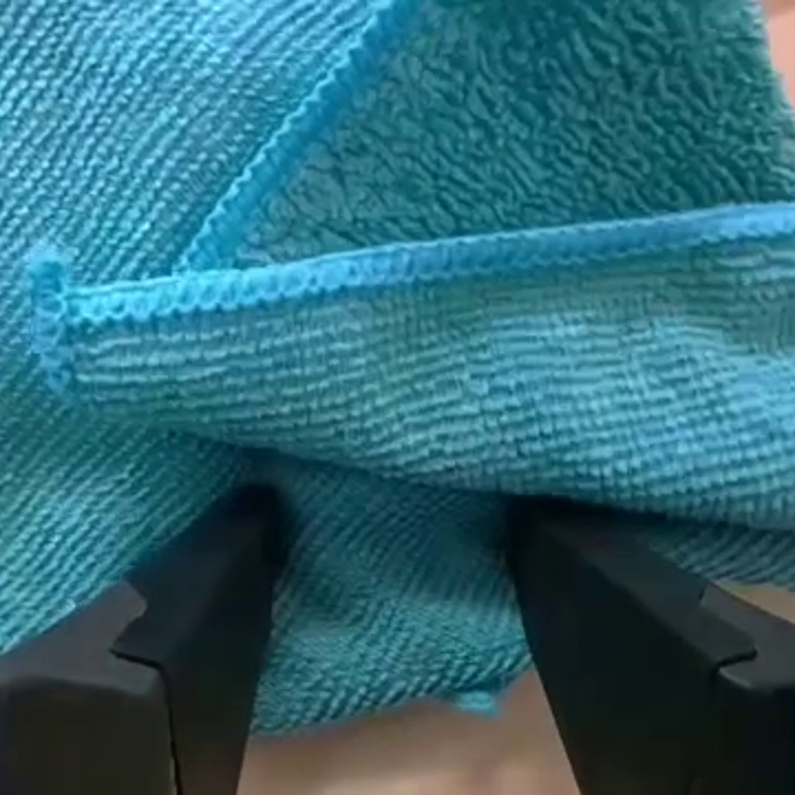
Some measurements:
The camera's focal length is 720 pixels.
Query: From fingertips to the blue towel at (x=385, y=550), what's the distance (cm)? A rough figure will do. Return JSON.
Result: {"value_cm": 1}
